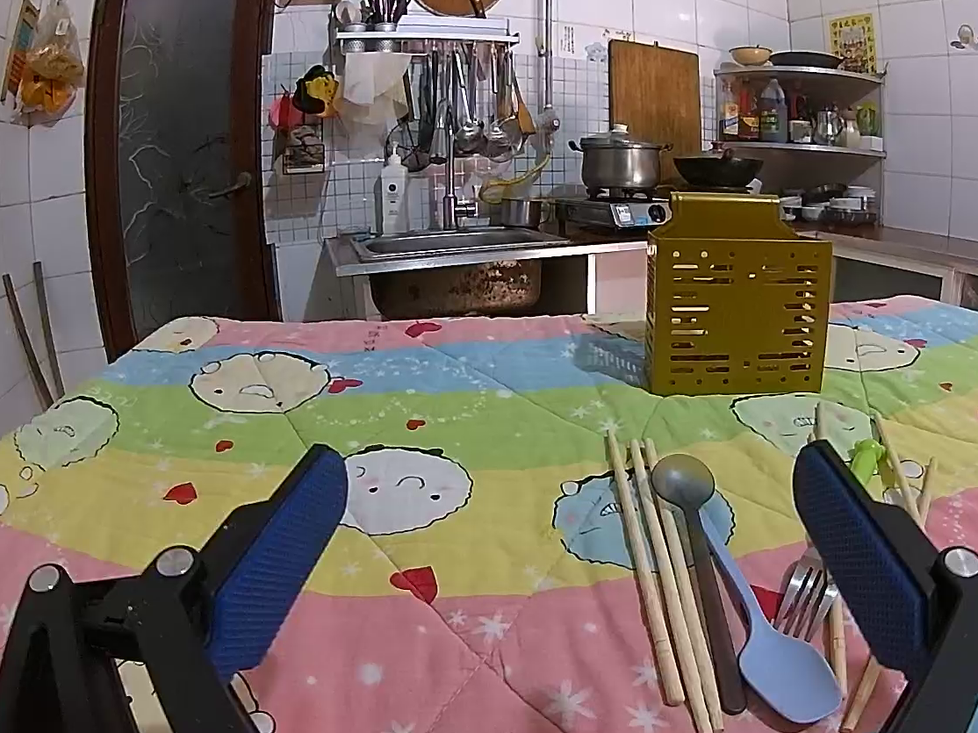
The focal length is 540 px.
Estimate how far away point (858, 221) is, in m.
1.955
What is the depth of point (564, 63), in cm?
182.4
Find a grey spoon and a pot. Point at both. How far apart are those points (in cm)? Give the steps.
Grey spoon: at (684, 481), depth ≈ 27.9 cm
Pot: at (621, 165), depth ≈ 156.9 cm
Gap across the image ≈ 49.9 cm
Depth gap = 156.9 - 27.9 = 129.0 cm
Total distance = sqrt(gap across the image^2 + depth gap^2) = sqrt(49.9^2 + 129.0^2) = 138.3 cm
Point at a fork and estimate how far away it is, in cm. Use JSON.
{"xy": [802, 595], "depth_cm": 19.6}
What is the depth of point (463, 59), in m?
1.610
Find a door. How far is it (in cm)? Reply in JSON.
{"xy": [186, 125], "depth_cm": 132.3}
